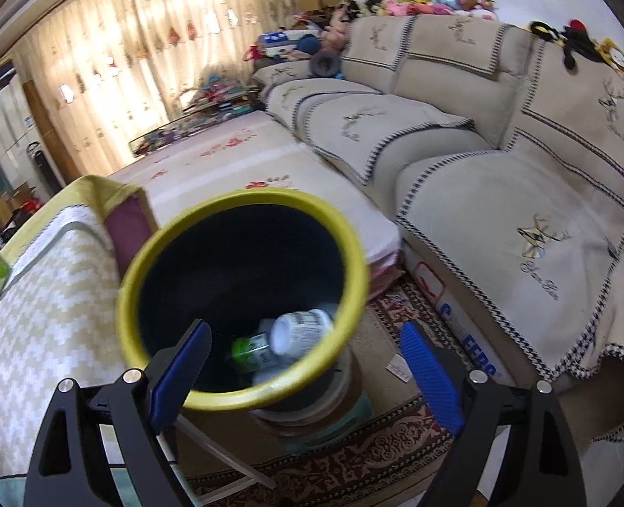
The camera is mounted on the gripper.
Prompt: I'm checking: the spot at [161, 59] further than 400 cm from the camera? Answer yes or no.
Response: no

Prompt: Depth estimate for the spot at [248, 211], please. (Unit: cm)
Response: Looks like 30 cm.

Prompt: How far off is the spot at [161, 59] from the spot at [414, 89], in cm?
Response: They're about 237 cm apart.

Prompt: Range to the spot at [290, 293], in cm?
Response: Roughly 37 cm.

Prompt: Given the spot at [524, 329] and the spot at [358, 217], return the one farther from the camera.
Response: The spot at [358, 217].

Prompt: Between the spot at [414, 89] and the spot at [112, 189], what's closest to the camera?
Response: The spot at [112, 189] is closer to the camera.

